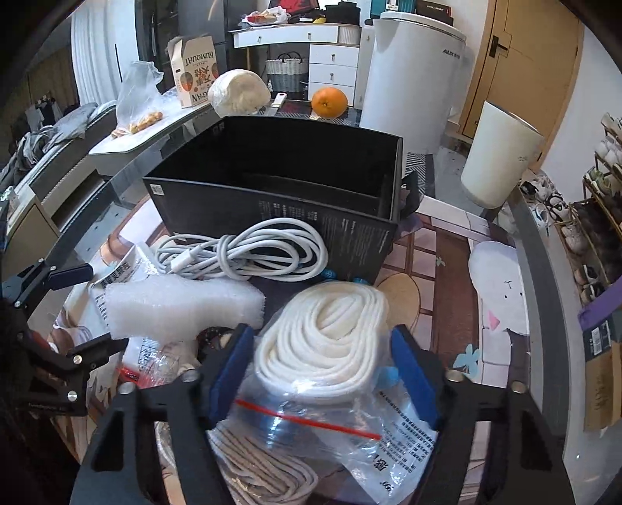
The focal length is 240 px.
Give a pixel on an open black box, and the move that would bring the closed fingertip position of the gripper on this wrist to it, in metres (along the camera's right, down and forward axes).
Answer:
(280, 183), offset (-0.045, -0.126, 0.105)

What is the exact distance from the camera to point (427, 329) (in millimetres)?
156

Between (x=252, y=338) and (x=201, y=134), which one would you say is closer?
(x=252, y=338)

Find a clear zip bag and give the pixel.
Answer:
(323, 439)

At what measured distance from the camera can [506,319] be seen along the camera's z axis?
16.1 cm

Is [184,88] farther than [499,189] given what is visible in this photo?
Yes

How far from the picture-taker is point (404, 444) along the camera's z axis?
0.343 feet

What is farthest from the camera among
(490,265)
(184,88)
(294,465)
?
(184,88)

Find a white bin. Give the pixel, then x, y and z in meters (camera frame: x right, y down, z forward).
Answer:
(502, 155), at (0.201, -0.127, 0.188)

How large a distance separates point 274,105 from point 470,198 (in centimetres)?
41.4

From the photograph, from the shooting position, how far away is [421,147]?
0.313 meters

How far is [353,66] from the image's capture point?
3.787ft

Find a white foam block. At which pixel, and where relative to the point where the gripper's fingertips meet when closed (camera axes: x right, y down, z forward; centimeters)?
[183, 307], offset (-7.3, -1.7, -2.3)

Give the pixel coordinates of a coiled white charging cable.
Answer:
[249, 249]

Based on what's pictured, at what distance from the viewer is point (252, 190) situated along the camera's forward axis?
0.117 metres

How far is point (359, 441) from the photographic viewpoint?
10.1 cm

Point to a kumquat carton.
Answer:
(194,70)

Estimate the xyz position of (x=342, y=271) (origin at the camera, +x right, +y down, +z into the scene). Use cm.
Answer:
(1.2, 0.1, 15.1)

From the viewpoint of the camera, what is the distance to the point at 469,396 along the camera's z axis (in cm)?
6.0

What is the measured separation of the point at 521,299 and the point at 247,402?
24.7 cm

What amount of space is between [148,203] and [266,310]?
0.210 metres

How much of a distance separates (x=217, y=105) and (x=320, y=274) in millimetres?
416

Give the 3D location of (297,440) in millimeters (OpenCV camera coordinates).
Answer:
(-13, 88, 99)
